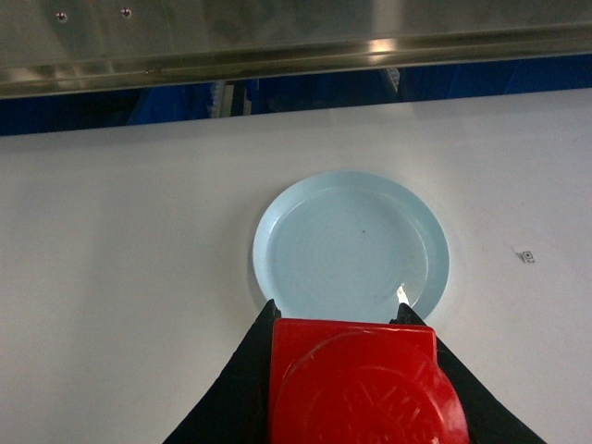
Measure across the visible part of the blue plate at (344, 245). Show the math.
Physical span ≈ 18.4 cm
Endpoints: (254, 240), (447, 251)
Span in pixels = sqrt((447 - 254)^2 + (251 - 240)^2) = 193 px
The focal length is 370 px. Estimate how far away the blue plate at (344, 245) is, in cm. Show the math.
Distance from the camera = focal length * physical span / span in pixels = 370 * 18.4 / 193 = 35.3 cm
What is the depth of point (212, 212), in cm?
39.5
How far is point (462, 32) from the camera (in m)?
0.367
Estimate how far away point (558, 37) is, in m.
0.386
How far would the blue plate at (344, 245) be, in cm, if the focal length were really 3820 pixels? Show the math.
Distance from the camera = focal length * physical span / span in pixels = 3820 * 18.4 / 193 = 364.2 cm
